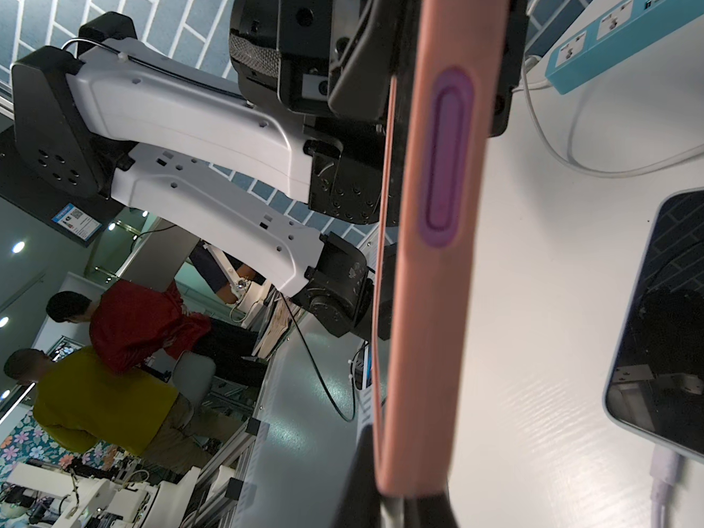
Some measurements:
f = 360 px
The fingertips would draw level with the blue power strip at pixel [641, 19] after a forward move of 31.8 cm.
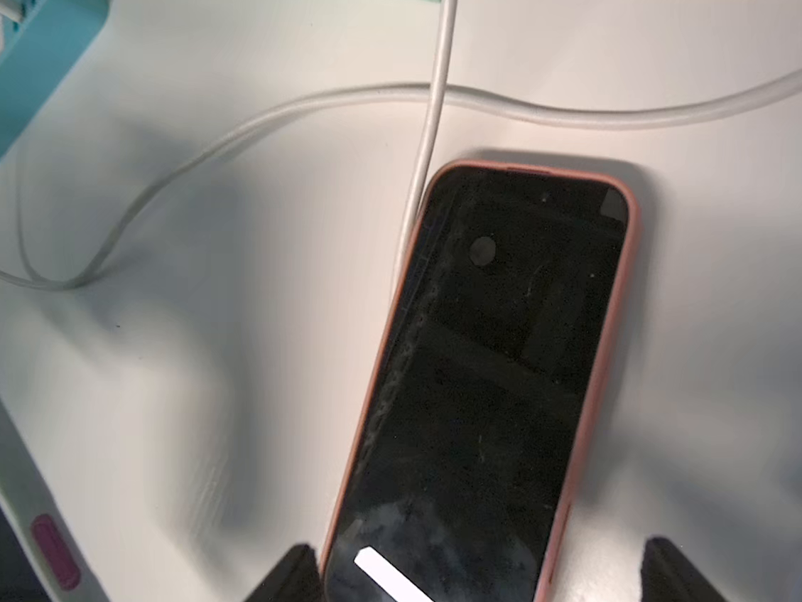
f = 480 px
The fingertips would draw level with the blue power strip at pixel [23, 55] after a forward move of 27.8 cm.
